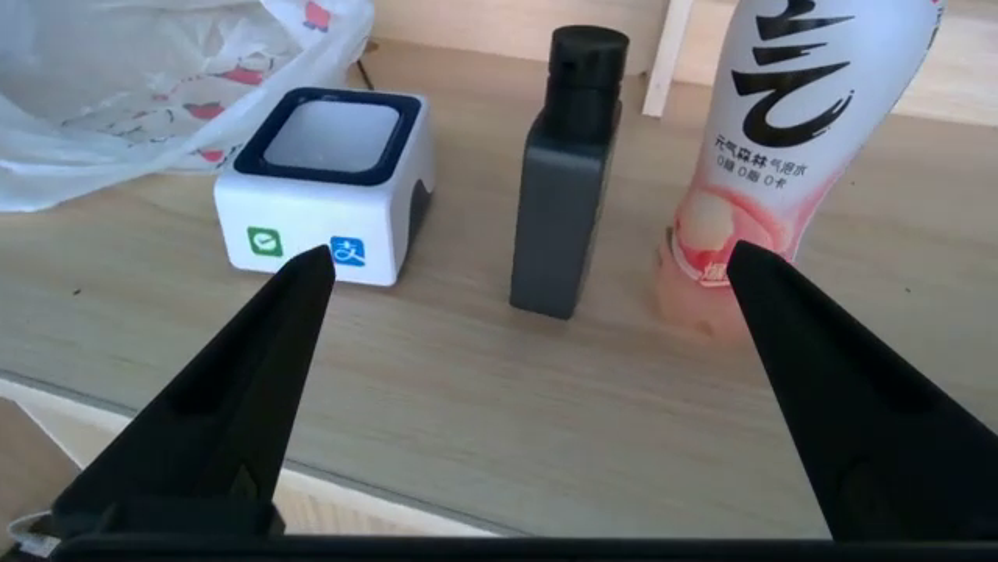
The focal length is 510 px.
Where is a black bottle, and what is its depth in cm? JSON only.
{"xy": [573, 131], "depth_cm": 20.4}
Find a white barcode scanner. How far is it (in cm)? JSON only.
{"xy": [328, 181], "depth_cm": 26.1}
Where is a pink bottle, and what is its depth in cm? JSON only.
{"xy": [822, 60], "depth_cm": 17.1}
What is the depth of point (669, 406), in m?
0.25
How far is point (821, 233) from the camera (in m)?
0.35
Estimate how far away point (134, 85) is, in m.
0.49
